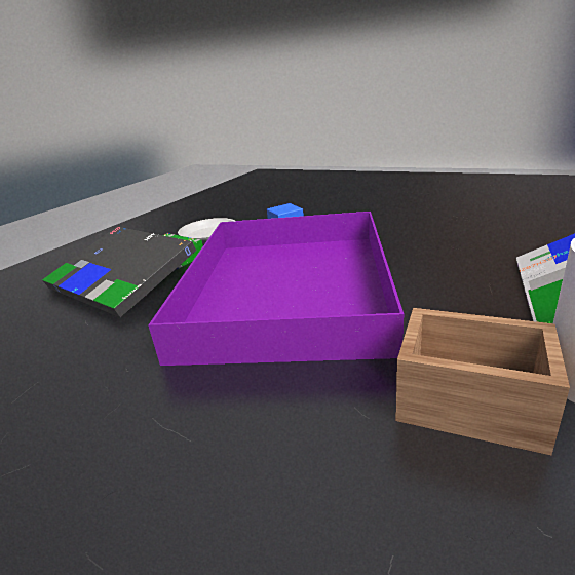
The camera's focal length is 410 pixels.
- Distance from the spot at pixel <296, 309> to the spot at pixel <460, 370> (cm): 18.8
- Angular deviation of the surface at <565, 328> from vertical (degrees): 0
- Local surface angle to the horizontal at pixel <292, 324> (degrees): 89
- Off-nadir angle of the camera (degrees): 63
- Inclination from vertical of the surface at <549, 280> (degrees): 59
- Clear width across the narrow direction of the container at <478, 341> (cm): 4.6
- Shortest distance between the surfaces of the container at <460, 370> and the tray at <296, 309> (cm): 0.8
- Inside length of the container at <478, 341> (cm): 7.0
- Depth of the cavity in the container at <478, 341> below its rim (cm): 4.1
